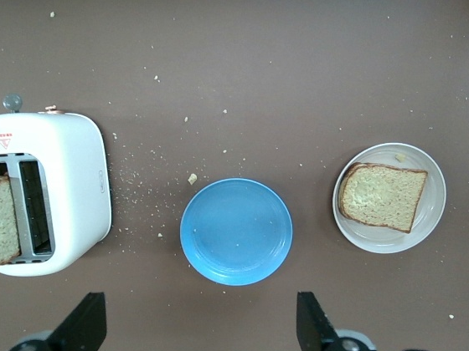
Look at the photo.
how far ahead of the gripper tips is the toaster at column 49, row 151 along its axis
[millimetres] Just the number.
255

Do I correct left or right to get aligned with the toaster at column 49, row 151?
left

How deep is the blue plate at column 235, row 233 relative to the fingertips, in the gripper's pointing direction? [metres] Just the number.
0.419

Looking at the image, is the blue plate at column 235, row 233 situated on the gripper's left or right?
right

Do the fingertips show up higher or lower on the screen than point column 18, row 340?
higher

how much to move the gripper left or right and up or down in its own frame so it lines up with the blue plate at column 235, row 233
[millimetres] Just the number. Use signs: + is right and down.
(33, 78)

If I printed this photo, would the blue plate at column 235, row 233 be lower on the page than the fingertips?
no

